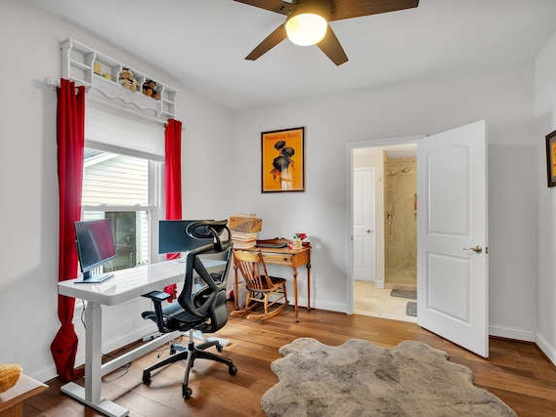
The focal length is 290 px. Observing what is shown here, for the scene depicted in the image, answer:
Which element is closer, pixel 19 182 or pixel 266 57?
pixel 19 182

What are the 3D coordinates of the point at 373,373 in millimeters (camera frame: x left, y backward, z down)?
(-754, -2216, 1295)

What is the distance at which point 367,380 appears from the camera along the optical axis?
6.96ft

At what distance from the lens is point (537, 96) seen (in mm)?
2647

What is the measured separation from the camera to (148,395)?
204 cm

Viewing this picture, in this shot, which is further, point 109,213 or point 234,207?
point 234,207

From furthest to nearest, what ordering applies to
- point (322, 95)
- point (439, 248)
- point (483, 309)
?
1. point (322, 95)
2. point (439, 248)
3. point (483, 309)

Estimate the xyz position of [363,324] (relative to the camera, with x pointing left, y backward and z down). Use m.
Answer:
(-0.97, -3.22, 1.33)

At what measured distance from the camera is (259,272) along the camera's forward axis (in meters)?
3.97

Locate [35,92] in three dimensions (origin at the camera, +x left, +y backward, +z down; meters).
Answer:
(1.77, -2.16, -0.85)

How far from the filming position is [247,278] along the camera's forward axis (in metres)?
3.49

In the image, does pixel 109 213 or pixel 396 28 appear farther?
pixel 109 213

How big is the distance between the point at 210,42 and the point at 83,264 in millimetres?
2057

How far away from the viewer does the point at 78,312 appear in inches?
94.0

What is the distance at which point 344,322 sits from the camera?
329cm

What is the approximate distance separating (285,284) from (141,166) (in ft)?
7.66

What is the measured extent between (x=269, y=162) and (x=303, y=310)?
207cm

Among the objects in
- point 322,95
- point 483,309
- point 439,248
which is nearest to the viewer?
point 483,309

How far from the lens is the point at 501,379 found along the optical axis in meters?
2.12

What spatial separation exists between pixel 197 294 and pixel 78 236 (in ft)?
2.91

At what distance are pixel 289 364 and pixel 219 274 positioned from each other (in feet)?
3.15

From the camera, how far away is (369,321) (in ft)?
10.8

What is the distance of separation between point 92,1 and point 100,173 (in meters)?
1.31
